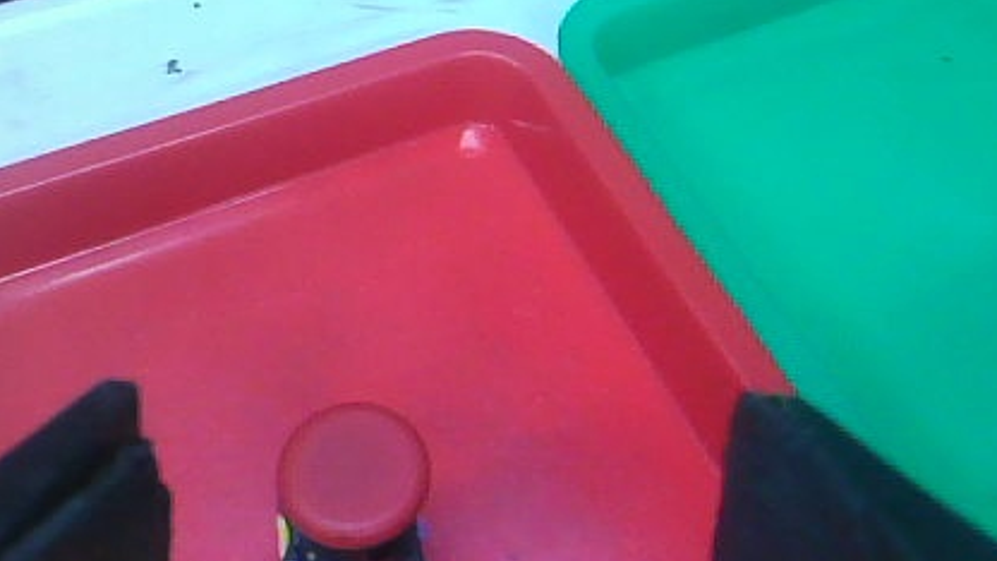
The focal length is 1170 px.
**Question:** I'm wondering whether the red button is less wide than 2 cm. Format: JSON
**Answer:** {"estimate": false}

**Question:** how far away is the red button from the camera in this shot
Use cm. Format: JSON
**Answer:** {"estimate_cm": 28.9}

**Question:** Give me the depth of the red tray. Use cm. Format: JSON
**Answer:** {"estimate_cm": 42.7}

